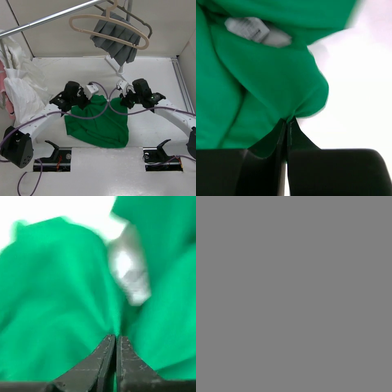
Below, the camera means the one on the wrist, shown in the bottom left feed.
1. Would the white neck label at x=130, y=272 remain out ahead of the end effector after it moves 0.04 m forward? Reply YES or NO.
YES.
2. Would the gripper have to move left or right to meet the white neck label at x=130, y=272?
Right.
